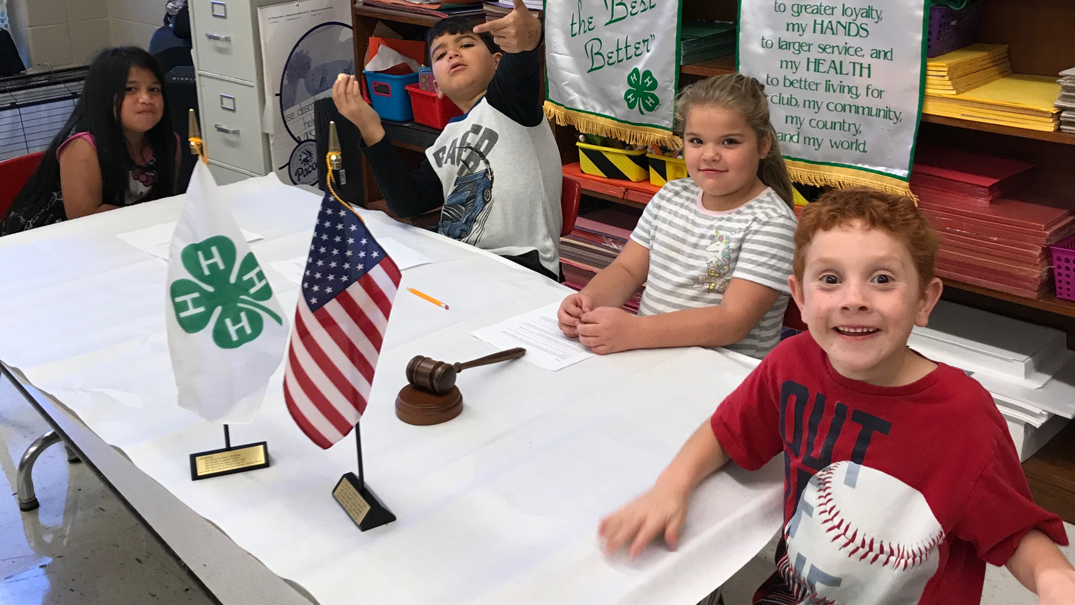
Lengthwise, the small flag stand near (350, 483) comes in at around 53 cm.
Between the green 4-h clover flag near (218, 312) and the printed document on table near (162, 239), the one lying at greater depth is the printed document on table.
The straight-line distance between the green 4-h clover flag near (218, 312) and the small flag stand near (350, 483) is 29 cm.
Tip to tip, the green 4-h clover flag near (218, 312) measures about 35 cm.
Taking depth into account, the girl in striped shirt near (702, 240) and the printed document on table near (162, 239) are 105 cm apart.
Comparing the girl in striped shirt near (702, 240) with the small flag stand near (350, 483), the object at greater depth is the girl in striped shirt.
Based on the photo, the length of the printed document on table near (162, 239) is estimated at 28 cm.
